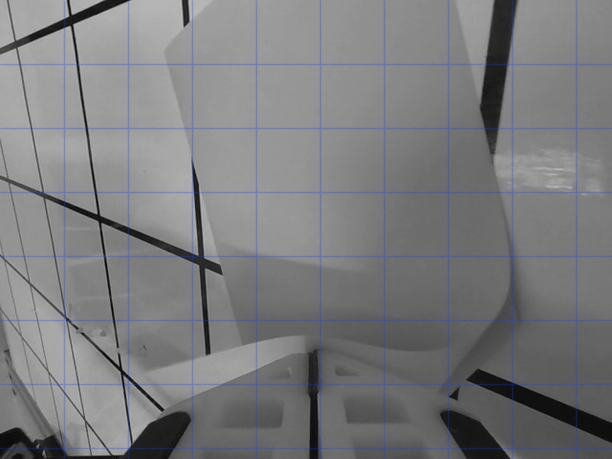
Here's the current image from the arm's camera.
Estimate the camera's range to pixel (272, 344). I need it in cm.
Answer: 10.7
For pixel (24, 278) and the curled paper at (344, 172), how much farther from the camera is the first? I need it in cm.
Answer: 28.5
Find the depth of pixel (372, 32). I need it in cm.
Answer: 8.3
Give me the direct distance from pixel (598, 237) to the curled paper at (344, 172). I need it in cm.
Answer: 5.3
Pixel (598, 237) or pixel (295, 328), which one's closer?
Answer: pixel (598, 237)
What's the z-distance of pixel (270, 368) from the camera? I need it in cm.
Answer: 8.0
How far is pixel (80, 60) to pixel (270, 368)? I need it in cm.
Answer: 18.7
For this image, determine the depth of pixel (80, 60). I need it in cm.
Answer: 18.5
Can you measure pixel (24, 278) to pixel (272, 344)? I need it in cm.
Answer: 38.8
